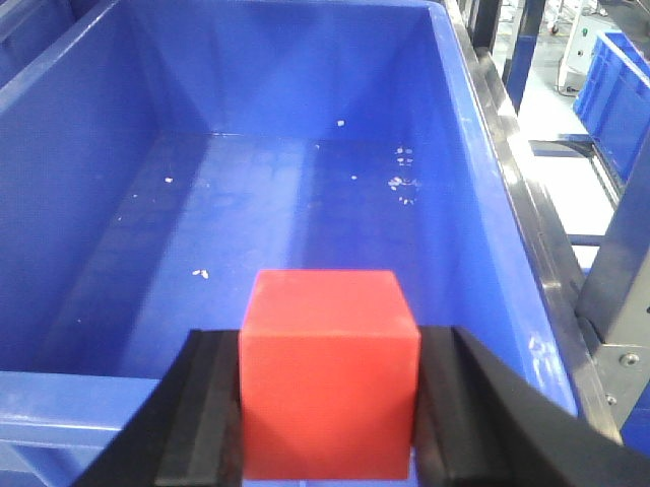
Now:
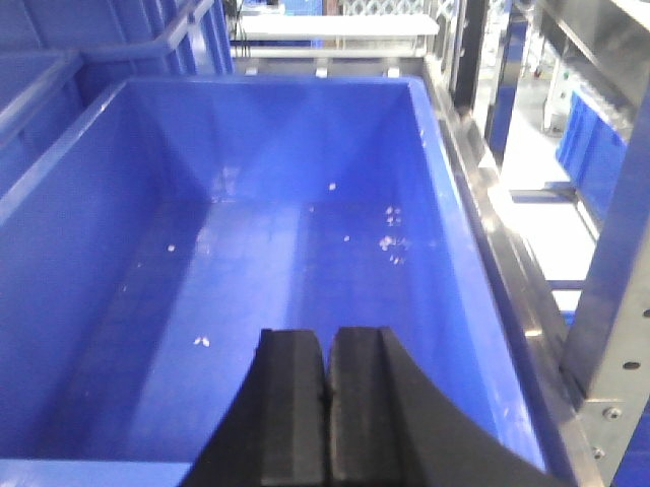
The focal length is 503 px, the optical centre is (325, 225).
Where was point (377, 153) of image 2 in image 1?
[390, 87]
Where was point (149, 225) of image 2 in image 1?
[146, 156]
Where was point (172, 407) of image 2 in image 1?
[167, 338]
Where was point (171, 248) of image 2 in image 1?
[168, 179]
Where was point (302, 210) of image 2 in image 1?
[307, 147]
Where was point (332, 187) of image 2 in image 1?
[341, 123]
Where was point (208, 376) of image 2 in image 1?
[206, 309]
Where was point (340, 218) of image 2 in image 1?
[348, 156]
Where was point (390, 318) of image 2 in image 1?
[398, 258]
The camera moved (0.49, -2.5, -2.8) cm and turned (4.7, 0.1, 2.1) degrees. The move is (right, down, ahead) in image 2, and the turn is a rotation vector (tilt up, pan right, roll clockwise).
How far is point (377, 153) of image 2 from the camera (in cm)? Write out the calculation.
In image 1: (390, 87)
Lens distortion: small
With the camera's turn undone = (390, 87) rotated by (-4.7, -0.1, -2.1) degrees = (384, 128)
Shift in y = 128 - 153 = -25 px
Pixels from centre = 128 - 225 = -97 px
Depth = (focal length × move down - pixels from centre × move ahead) / shift = (503 × (-2.5) - (-97) × (-2.8)) / (-25) = (-1257.5 - 271.6) / (-25) = -1529.1 / (-25) = 61.2 cm
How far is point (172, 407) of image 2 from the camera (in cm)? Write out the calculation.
In image 1: (167, 338)
Lens distortion: small
With the camera's turn undone = (167, 338) rotated by (-4.7, -0.1, -2.1) degrees = (168, 388)
Shift in y = 388 - 407 = -19 px
Pixels from centre = 388 - 225 = 163 px
Depth = (focal length × move down - pixels from centre × move ahead) / shift = (503 × (-2.5) - 163 × (-2.8)) / (-19) = (-1257.5 - (-456.4)) / (-19) = -801.1 / (-19) = 42.2 cm
